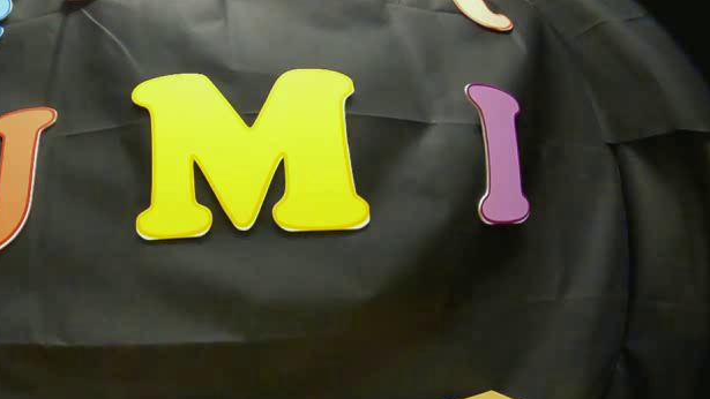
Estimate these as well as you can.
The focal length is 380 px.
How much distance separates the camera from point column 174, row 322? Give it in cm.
Point column 174, row 322 sits about 40.7 centimetres away.

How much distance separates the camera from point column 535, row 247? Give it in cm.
That's 67.3 centimetres.

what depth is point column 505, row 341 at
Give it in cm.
I'd say 63.3 centimetres.

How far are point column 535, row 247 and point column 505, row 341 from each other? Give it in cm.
roughly 21.1 centimetres

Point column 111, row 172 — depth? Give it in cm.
Depth: 44.2 centimetres.

